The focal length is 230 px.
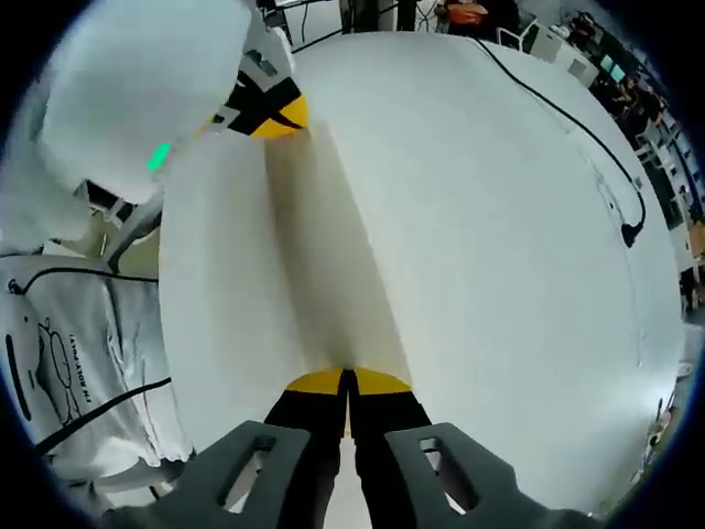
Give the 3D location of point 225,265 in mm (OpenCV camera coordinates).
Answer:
(-102, 1, 173)

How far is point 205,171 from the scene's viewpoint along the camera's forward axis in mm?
204

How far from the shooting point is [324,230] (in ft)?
0.571

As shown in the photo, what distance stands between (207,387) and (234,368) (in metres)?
0.036

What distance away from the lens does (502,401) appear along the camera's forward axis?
128mm

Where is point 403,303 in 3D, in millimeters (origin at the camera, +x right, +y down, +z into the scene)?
(37, 27, 156)

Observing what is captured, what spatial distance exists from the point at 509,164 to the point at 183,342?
355 mm

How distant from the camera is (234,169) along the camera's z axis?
20.0cm

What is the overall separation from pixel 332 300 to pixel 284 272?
0.135 ft

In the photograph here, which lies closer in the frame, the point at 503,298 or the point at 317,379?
the point at 317,379

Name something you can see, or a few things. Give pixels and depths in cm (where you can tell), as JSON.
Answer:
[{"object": "black cable", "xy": [605, 146]}, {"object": "white table", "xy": [463, 243], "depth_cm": 16.4}]

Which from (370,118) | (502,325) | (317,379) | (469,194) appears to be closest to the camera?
(317,379)

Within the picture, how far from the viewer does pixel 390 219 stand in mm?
173

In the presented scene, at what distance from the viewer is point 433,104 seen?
0.686 feet

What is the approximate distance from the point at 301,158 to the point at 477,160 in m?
0.168

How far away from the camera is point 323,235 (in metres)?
0.173

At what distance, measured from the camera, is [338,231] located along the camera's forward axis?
17.3 cm
